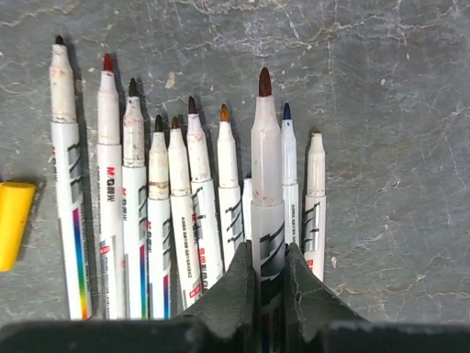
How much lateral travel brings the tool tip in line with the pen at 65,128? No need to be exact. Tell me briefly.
3 in to the left.
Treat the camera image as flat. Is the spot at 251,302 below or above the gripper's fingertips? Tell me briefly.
The spot at 251,302 appears below the gripper's fingertips in the camera image.
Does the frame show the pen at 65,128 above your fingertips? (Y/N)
Y.
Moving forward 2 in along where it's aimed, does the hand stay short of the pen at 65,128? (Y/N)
N
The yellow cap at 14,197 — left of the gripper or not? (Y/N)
Y
